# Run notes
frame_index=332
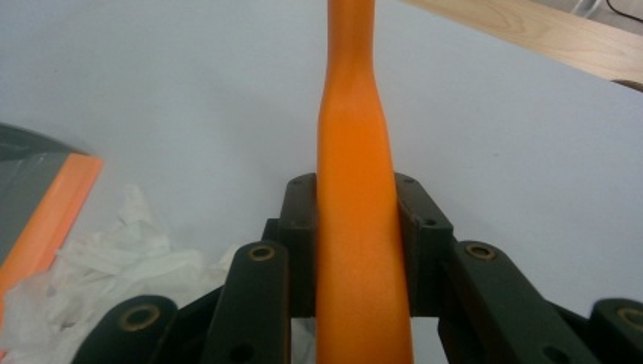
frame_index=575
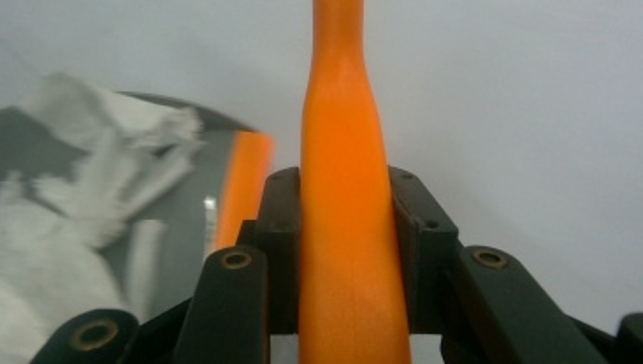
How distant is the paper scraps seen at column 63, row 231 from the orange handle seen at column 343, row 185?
The vector from the orange handle seen at column 343, row 185 to the paper scraps seen at column 63, row 231 has a length of 5.6 inches.

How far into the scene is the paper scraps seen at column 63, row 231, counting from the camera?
From the viewpoint of this photo, the paper scraps seen at column 63, row 231 is 6.5 inches away.

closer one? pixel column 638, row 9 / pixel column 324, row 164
When pixel column 638, row 9 and pixel column 324, row 164 are compared by distance to the camera, the closer is pixel column 324, row 164.

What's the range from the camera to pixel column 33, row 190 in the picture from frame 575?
The z-distance from the camera to pixel column 33, row 190 in the picture from frame 575 is 7.0 inches.

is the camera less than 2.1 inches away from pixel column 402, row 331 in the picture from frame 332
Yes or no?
No

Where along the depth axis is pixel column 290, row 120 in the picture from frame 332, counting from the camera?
Seen from the camera, pixel column 290, row 120 in the picture from frame 332 lies at a depth of 7.9 inches.

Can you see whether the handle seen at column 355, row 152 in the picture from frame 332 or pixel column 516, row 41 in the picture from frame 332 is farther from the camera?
From the camera's viewpoint, the farther of the handle seen at column 355, row 152 in the picture from frame 332 and pixel column 516, row 41 in the picture from frame 332 is pixel column 516, row 41 in the picture from frame 332.

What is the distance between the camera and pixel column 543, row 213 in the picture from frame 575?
The estimated depth of pixel column 543, row 213 in the picture from frame 575 from the camera is 6.2 inches.

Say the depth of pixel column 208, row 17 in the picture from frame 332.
The distance from the camera to pixel column 208, row 17 in the picture from frame 332 is 10.2 inches.

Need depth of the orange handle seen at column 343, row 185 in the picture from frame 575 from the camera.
The camera sees the orange handle seen at column 343, row 185 in the picture from frame 575 at a depth of 3.6 inches.

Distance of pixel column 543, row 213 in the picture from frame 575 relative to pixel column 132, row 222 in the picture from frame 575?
Straight-line distance, pixel column 132, row 222 in the picture from frame 575 to pixel column 543, row 213 in the picture from frame 575: 7.0 inches.

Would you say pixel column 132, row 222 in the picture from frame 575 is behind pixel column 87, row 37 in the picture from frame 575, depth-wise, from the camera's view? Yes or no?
No

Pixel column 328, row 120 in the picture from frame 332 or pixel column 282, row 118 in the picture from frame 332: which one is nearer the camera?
Between pixel column 328, row 120 in the picture from frame 332 and pixel column 282, row 118 in the picture from frame 332, the one more in the foreground is pixel column 328, row 120 in the picture from frame 332.

